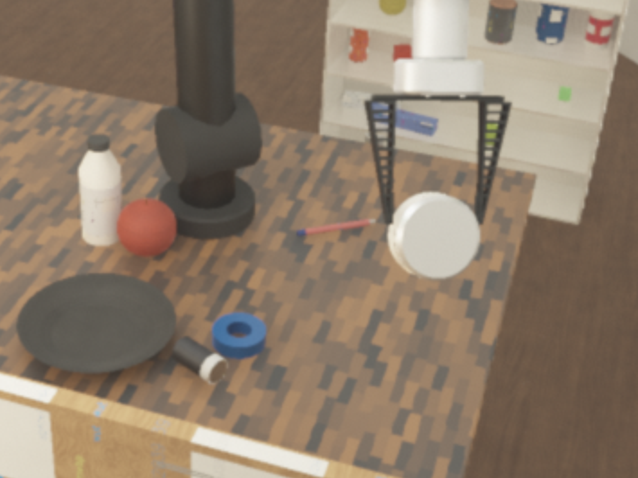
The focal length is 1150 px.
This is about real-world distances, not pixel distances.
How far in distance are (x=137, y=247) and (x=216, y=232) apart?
12.5cm

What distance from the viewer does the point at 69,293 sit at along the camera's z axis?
57.93 inches

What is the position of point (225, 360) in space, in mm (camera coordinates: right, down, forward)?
(-111, 143, 1368)

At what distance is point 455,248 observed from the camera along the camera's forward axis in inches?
45.31

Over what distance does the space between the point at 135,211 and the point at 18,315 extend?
22.0 cm

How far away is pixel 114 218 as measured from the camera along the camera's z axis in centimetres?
157.3

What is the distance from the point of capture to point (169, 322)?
142.6cm

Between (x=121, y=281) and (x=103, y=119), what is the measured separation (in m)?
0.479

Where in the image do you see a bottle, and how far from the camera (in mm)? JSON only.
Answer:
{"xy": [99, 193], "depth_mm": 1539}

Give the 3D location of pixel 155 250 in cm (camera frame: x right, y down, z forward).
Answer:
(-22.0, 1.6, 154.5)

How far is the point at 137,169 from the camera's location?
1.760 m

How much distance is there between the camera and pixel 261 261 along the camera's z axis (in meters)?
1.583

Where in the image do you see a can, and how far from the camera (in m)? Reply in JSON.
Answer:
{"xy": [434, 236], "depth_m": 1.144}

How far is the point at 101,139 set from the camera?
1524 millimetres

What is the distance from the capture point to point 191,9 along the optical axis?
146.6cm

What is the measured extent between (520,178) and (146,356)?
0.714 meters

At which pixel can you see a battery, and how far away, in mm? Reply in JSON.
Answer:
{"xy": [200, 360], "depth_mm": 1360}
